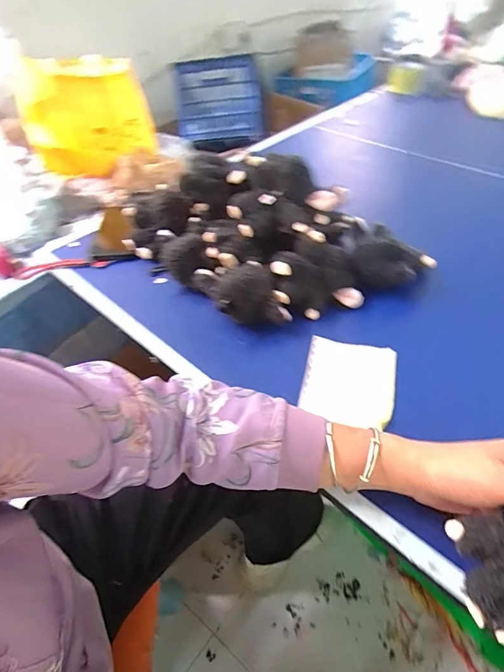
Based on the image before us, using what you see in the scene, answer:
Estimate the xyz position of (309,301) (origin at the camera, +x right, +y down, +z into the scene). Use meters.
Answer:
(0.078, -0.046, 0.522)

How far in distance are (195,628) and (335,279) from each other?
0.71 m

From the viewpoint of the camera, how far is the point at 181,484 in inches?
18.58

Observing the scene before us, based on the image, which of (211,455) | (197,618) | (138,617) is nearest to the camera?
(211,455)

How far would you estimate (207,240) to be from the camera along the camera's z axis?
1.891ft

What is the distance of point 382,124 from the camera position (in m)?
1.04

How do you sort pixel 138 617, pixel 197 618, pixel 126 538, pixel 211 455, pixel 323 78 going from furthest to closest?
pixel 323 78 > pixel 197 618 > pixel 138 617 > pixel 126 538 > pixel 211 455

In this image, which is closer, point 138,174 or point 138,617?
point 138,617

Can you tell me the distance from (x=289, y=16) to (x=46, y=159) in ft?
6.02

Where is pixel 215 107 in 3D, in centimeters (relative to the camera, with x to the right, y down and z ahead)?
(-13.5, -86.4, 153.3)

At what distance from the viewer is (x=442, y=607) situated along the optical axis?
2.311 ft

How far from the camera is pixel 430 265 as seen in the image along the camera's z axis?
0.53 meters

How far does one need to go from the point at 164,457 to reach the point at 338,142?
0.87 m

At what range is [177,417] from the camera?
34.1 centimetres

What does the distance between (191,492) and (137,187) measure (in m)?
0.63

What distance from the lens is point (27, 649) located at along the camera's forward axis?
0.799 ft

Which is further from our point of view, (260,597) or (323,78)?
(323,78)

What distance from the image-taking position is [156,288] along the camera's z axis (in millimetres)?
622

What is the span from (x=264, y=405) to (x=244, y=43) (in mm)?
2257

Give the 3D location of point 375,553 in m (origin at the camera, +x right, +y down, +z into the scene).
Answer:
(0.260, 0.460, 0.780)

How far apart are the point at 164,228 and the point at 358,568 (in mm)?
757

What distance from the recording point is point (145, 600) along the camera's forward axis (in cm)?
53.1

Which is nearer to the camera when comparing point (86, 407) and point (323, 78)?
point (86, 407)
